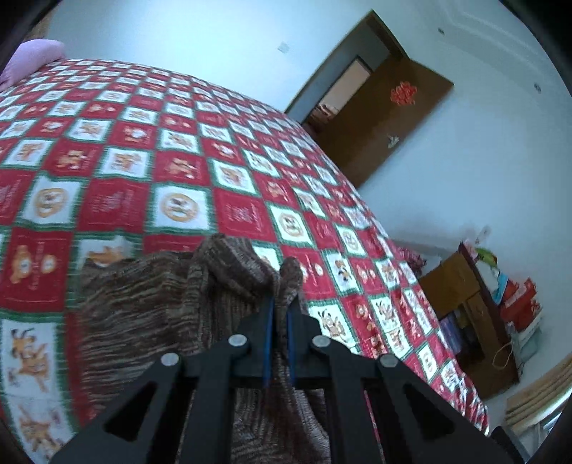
Pixel [394, 151]: more than 100 inches from the lens or not? Yes or no?
Answer: no
Pixel [278, 287] or pixel [291, 401]: which one is farther away from the camera? Use a full sentence.
Answer: Seen from the camera, of pixel [278, 287] and pixel [291, 401] the further one is pixel [278, 287].
Pixel [460, 258] further away than pixel [151, 102]? Yes or no?
Answer: yes
What is the distance between pixel [151, 102] and pixel [291, 401], measured point to point? Use a full sentence.
Answer: Taking depth into account, pixel [151, 102] and pixel [291, 401] are 25.2 inches apart.
How long would a straight line from pixel [332, 85] to pixel [460, 258] be? Use a full sentence.
Answer: From pixel [332, 85] to pixel [460, 258] it is 152.7 inches.
How far from the camera would you say pixel [332, 85] is? Use a full sentence.
Answer: The range from the camera to pixel [332, 85] is 131.1 inches.
Roughly how far is pixel [278, 287] from pixel [394, 151] in the actual scene? Use a full sentence.
Answer: Measured in 3D, the distance from pixel [278, 287] to pixel [394, 151] is 92.8 inches.
what depth is pixel [454, 206] at
Use a full sentence.
Answer: Pixel [454, 206] appears at a camera distance of 57.9 inches.
